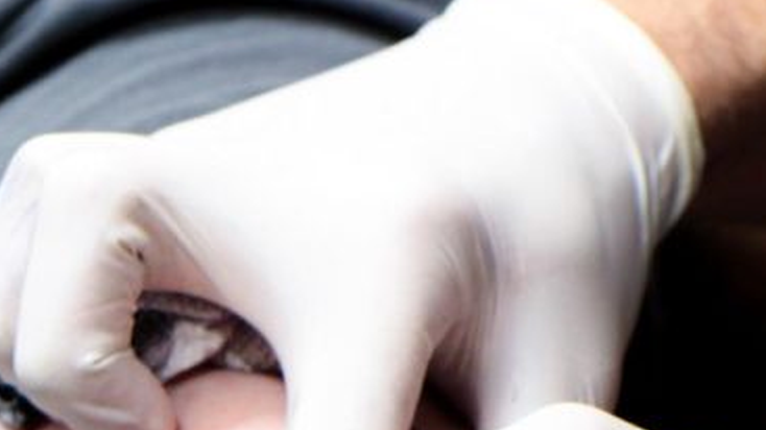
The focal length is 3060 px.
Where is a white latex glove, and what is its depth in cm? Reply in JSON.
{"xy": [357, 259], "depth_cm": 67.1}
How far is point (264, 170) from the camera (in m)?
0.682
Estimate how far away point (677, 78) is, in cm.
74.1
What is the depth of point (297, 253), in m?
0.674
